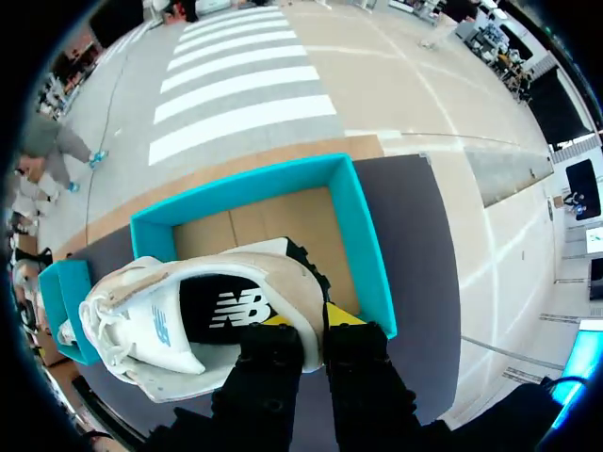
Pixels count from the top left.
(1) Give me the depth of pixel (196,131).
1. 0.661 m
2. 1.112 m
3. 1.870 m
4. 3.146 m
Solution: 2
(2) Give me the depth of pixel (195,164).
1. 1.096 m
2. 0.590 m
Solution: 1
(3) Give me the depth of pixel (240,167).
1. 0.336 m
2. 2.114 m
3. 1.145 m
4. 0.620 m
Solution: 3
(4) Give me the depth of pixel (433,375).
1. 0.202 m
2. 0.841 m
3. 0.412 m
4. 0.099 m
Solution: 3
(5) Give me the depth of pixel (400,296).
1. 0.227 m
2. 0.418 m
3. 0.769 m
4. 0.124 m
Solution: 2
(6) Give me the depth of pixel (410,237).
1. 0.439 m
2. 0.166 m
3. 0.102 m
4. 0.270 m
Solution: 1
